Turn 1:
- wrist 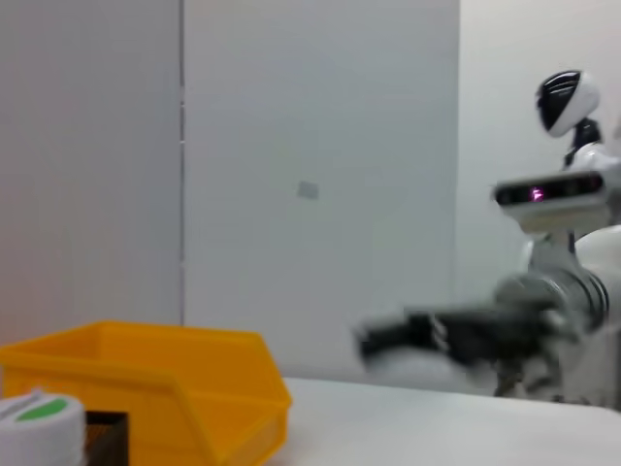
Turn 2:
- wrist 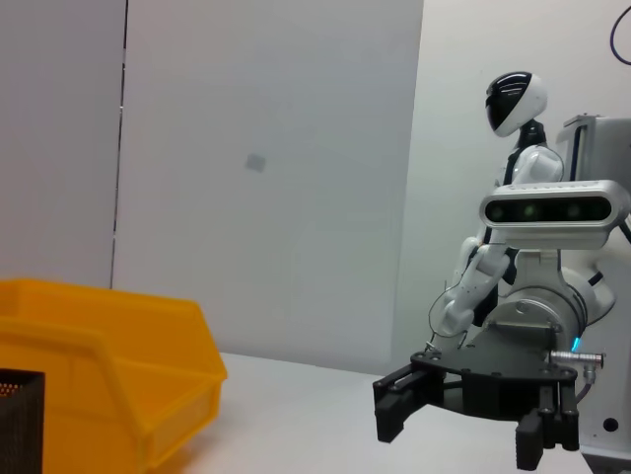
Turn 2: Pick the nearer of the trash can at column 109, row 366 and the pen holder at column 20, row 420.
pen holder
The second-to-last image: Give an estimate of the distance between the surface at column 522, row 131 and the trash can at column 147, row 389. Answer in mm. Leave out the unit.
2251
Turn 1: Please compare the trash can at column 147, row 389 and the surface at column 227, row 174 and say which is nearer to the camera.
trash can at column 147, row 389
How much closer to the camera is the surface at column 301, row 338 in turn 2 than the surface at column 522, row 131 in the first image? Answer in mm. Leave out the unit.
1566
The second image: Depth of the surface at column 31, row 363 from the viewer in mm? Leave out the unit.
416
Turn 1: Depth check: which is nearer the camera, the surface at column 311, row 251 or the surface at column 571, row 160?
surface at column 311, row 251
